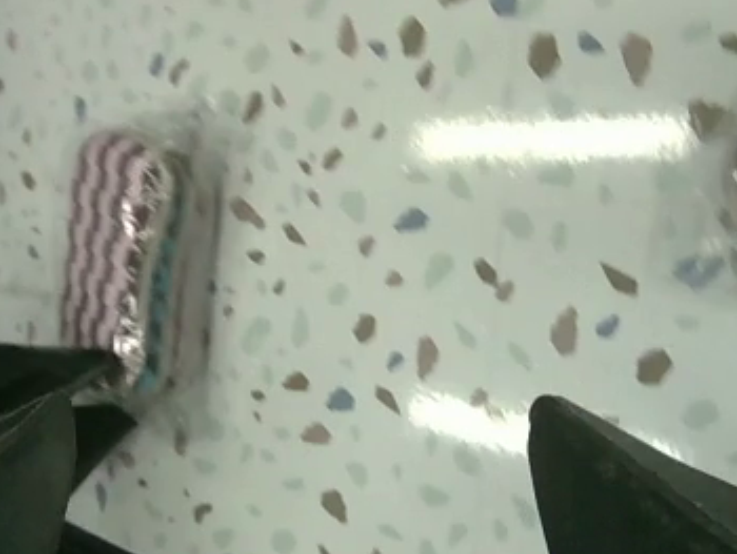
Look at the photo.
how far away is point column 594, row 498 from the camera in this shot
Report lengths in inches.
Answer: Approx. 4.6 in
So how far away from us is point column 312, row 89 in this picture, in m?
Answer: Approx. 0.446 m
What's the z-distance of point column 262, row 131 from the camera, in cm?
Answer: Approx. 47.0 cm
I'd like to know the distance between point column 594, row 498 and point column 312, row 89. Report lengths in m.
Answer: Approx. 0.361 m
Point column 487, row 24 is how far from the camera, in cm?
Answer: Approx. 38.3 cm
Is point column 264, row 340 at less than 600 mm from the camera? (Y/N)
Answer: Y
